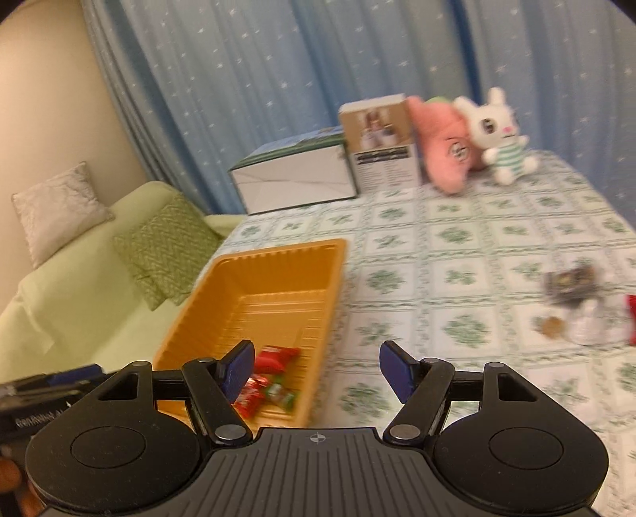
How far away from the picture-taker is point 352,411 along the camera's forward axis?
0.270m

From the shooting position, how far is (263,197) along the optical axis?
0.662 m

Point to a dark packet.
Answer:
(572,284)

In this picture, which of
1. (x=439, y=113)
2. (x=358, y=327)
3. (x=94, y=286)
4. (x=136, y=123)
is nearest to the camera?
(x=358, y=327)

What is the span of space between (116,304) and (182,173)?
703 mm

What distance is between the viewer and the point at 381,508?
1.46 inches

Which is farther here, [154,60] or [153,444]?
[154,60]

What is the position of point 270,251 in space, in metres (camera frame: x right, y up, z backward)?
(-0.065, 0.034, -0.420)

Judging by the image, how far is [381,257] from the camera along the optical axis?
1.423ft

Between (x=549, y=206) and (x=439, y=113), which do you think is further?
(x=439, y=113)

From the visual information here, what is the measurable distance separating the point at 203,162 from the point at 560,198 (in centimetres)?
134.8

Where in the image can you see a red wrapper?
(631,318)

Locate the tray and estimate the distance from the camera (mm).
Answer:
(278, 255), 413 mm

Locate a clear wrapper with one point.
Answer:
(588, 326)

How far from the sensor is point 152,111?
1.106m

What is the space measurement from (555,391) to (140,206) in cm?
150.4

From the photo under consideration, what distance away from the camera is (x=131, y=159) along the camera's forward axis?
1.338 m

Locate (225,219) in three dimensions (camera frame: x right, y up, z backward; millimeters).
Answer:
(-401, 249, -1266)

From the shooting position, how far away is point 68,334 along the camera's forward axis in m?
0.915

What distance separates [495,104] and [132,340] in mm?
1394

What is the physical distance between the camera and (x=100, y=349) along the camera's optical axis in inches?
41.02
